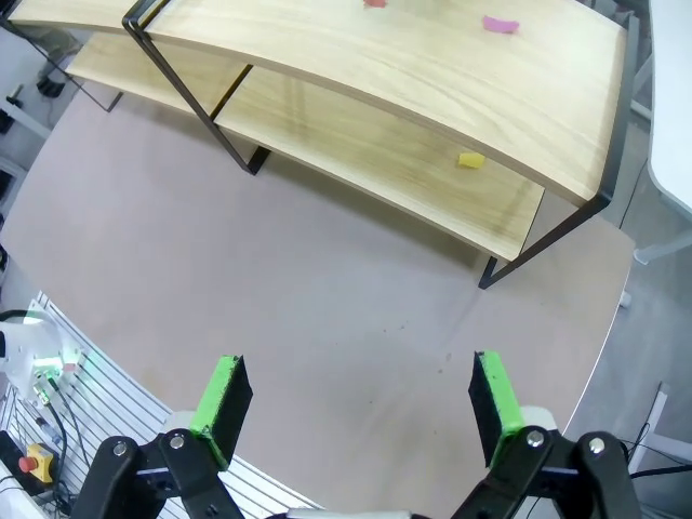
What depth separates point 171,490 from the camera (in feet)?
0.289

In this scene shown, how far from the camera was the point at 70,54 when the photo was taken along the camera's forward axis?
1894 mm

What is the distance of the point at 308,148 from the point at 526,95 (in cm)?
26.5

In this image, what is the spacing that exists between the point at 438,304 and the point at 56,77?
2.870 meters

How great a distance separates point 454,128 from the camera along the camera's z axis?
22.8 centimetres

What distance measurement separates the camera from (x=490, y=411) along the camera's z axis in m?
0.106

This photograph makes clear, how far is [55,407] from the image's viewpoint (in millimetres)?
704

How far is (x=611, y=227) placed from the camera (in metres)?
0.530

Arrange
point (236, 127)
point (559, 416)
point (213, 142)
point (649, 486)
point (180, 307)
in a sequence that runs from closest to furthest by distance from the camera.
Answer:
point (236, 127), point (559, 416), point (180, 307), point (213, 142), point (649, 486)

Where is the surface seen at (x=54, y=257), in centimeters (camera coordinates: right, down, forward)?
(-58.7, -2.1, 63.5)

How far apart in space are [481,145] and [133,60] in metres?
0.569

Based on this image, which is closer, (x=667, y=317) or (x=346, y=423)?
(x=346, y=423)

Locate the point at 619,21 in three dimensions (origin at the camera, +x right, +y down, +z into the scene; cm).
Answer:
(162.2, -146.2, 154.8)

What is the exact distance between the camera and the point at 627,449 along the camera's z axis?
110.3 centimetres

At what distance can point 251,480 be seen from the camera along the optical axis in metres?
0.652

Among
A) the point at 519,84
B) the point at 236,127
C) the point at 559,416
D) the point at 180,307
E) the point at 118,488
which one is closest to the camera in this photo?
the point at 118,488

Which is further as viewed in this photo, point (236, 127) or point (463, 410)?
point (463, 410)

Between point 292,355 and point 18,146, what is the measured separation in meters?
2.658

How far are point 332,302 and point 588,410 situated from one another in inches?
47.38

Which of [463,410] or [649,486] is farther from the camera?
[649,486]

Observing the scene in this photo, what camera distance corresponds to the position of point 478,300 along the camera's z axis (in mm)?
537

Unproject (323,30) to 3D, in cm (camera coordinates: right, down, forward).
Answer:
(-1.6, -17.6, 25.3)

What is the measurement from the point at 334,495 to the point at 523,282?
41.9 centimetres
